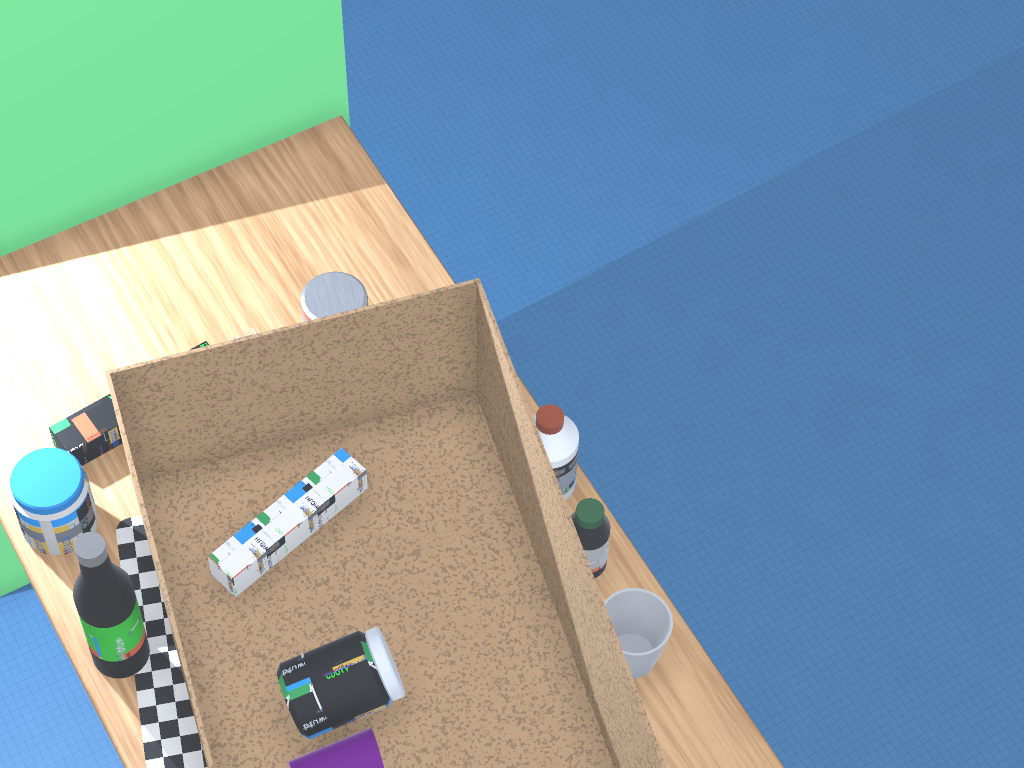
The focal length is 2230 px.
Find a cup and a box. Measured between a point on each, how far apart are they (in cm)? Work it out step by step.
Cup: pixel (640, 627), depth ≈ 234.6 cm
Box: pixel (288, 522), depth ≈ 237.8 cm
Difference across the image ≈ 39.0 cm
Depth difference = 237.8 − 234.6 = 3.2 cm
Straight-line distance = √(difference across the image² + depth difference²) = √(39.0² + 3.2²) = 39.1 cm
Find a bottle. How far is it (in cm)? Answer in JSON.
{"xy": [593, 533], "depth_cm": 232.5}
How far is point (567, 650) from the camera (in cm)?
234.6
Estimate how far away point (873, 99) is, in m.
3.725
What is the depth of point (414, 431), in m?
2.492
